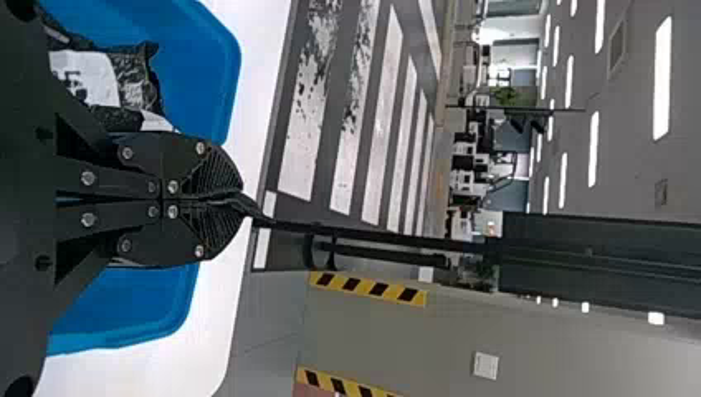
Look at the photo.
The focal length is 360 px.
depth of the point at [546, 98]
In meters, please. Roughly is fine. Leave out the unit.
9.0

depth of the point at [88, 376]
In meters, please. Roughly is fine. Leave out the unit.
0.3

depth of the point at [683, 237]
In meters, please. Roughly is fine. Leave out the unit.
1.3

depth of the point at [581, 338]
In meters, please. Roughly is fine. Leave out the unit.
1.9

depth of the point at [326, 164]
In meters, please. Roughly is fine. Leave out the unit.
2.6

depth of the point at [639, 179]
In meters, please. Roughly is fine. Leave out the unit.
4.1

How far is the point at [467, 263] from where the picture was taken? In meters, please. Roughly is fine. Leave out the unit.
13.6

